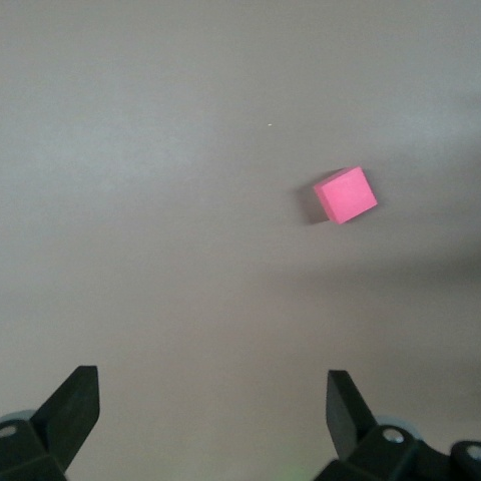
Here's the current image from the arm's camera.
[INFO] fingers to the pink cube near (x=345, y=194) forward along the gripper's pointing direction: 379 mm
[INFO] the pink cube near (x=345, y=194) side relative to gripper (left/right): right
